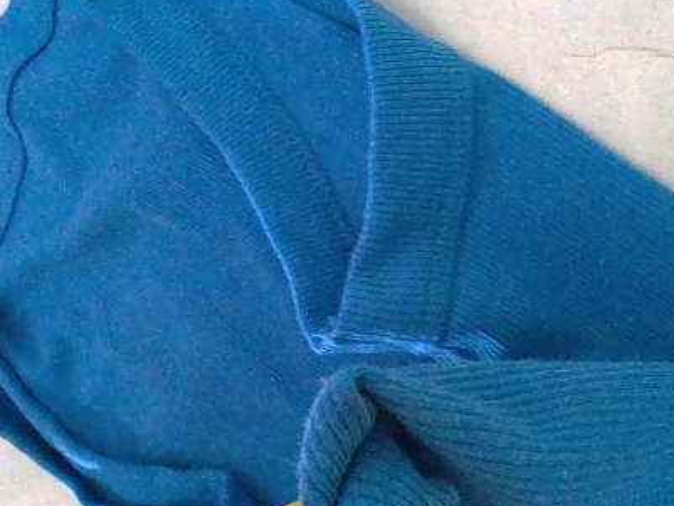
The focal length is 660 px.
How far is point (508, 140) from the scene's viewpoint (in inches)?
6.07

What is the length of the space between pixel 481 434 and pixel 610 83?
9.7 cm

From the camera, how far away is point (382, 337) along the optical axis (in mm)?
159

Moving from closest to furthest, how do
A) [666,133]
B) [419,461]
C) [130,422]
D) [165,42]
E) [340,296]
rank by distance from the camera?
[419,461] → [666,133] → [340,296] → [165,42] → [130,422]

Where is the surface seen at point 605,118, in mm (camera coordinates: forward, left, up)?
(150, -61, 30)

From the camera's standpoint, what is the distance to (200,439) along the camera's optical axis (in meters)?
0.232

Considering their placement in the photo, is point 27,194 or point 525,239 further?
point 27,194

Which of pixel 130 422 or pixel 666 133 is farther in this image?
pixel 130 422

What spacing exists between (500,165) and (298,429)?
0.107m

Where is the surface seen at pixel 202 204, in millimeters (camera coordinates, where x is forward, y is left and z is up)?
(213, 43, 15)

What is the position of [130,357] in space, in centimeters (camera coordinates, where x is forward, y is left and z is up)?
(24.5, 7.7, -3.9)

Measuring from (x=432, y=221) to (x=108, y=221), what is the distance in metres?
0.129

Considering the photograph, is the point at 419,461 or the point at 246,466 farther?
the point at 246,466

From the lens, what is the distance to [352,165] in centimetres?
17.7

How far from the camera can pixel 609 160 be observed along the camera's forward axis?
0.482ft

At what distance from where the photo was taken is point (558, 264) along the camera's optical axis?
0.502 feet

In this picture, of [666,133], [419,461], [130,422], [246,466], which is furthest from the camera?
[130,422]

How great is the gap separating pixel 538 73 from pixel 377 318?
0.227ft

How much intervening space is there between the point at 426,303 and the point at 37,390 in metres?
0.185

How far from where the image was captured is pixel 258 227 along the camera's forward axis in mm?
204

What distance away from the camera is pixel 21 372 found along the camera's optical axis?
0.271 metres

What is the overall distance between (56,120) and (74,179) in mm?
22

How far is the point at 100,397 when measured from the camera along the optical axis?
0.254 m
